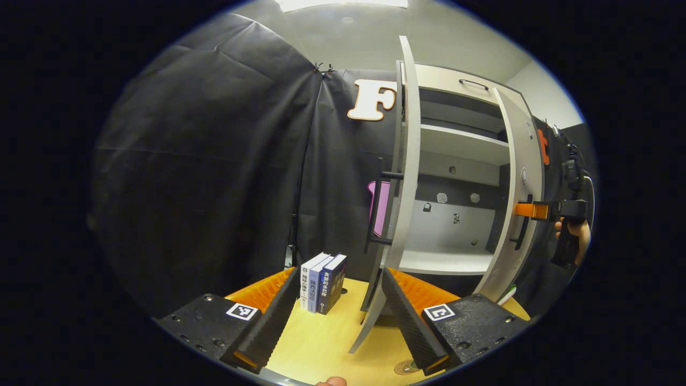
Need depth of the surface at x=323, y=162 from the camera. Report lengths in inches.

32.1 in

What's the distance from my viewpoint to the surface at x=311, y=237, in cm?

80.3 cm

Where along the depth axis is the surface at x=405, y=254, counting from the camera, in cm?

51.9 cm

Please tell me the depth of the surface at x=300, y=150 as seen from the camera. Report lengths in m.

0.736 m

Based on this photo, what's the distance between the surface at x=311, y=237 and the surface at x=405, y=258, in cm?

47.6 cm

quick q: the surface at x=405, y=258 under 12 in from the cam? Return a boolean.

False

